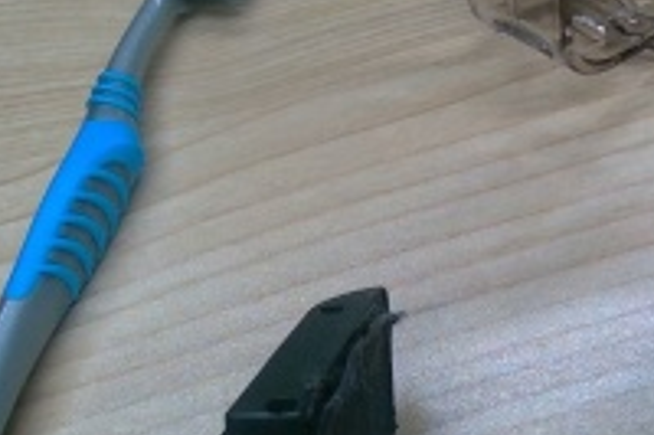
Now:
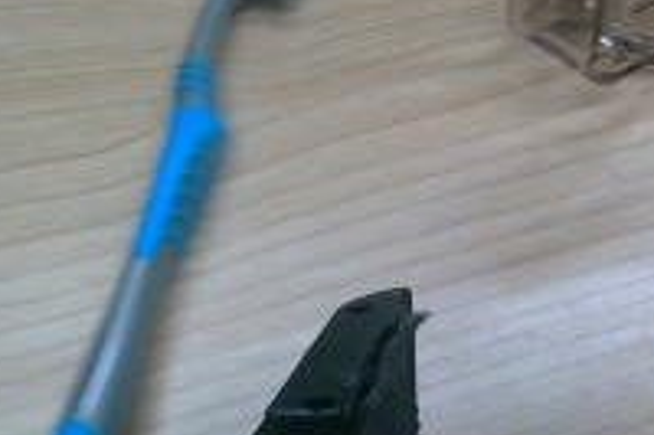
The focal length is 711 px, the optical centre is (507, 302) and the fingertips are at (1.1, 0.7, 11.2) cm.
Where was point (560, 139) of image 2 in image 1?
[543, 142]
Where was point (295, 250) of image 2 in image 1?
[216, 285]
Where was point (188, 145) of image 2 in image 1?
[85, 166]
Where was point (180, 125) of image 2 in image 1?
[80, 144]
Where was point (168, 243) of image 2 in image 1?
[49, 281]
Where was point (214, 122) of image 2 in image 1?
[126, 140]
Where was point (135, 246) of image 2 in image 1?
[7, 287]
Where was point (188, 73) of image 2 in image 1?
[103, 88]
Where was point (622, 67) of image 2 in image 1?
[614, 52]
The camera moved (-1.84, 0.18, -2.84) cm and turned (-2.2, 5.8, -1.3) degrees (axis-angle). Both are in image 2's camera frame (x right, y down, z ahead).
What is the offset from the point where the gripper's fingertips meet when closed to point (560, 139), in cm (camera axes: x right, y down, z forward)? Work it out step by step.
Match in image 1: (543, 142)
Lens distortion: small
Corrected for the turn = (543, 142) rotated by (2.2, -5.8, 1.3) degrees = (475, 113)
Parallax in x = 475 - 560 = -85 px
Pixels from centre = 475 - 507 = -32 px
Depth = (focal length * move right - pixels from centre * move ahead) / parallax = (711 * (-1.84) - (-32) * (-2.84)) / (-85) = (-1308.24 - 90.88) / (-85) = -1399.12 / (-85) = 16.5 cm
Right of the camera = (x - centre x) * depth / focal length = (560 - 507) * 16.5 / 711 = 1.2 cm
Down from the camera = (y - centre y) * depth / focal length = (139 - 302) * 16.5 / 711 = -3.8 cm
Offset = (right, down, depth) - fingertips = (1.2, -3.8, 16.5) - (1.1, 0.7, 11.2) = (0.1, -4.5, 5.3) cm
Would closing now pinch that exact spot? no
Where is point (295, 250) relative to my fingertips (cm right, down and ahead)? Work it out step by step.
Match in image 1: (216, 285)
Lens distortion: small
Corrected for the turn = (216, 285) rotated by (2.2, -5.8, 1.3) degrees = (128, 248)
Parallax in x = 128 - 295 = -167 px
Pixels from centre = 128 - 507 = -379 px
Depth = (focal length * move right - pixels from centre * move ahead) / parallax = (711 * (-1.84) - (-379) * (-2.84)) / (-167) = (-1308.24 - 1076.36) / (-167) = -2384.6 / (-167) = 14.3 cm
Right of the camera = (x - centre x) * depth / focal length = (295 - 507) * 14.3 / 711 = -4.3 cm
Down from the camera = (y - centre y) * depth / focal length = (250 - 302) * 14.3 / 711 = -1.0 cm
Offset = (right, down, depth) - fingertips = (-4.3, -1.0, 14.3) - (1.1, 0.7, 11.2) = (-5.4, -1.7, 3.1) cm
Would closing now pinch that exact spot? no
